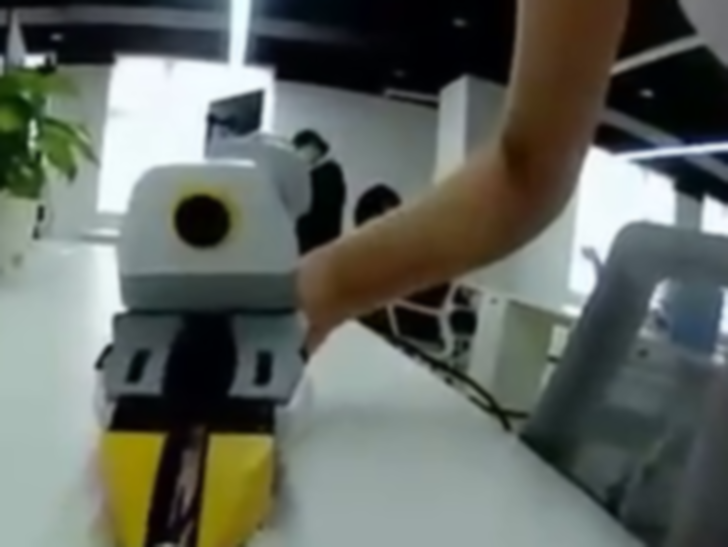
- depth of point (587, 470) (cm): 31.7
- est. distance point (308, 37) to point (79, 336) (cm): 477.8
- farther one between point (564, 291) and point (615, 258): point (564, 291)
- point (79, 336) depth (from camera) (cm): 43.4
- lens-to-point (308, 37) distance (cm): 474.7
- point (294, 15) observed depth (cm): 450.6
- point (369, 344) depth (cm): 63.4
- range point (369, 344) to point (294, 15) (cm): 446.9
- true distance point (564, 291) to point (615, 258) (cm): 435.3
